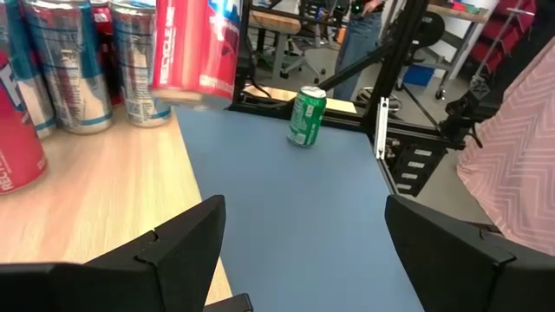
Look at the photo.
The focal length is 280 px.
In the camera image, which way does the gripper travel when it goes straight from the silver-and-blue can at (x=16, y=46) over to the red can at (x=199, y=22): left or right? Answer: Right.
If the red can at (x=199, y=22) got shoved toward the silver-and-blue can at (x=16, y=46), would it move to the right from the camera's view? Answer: No.
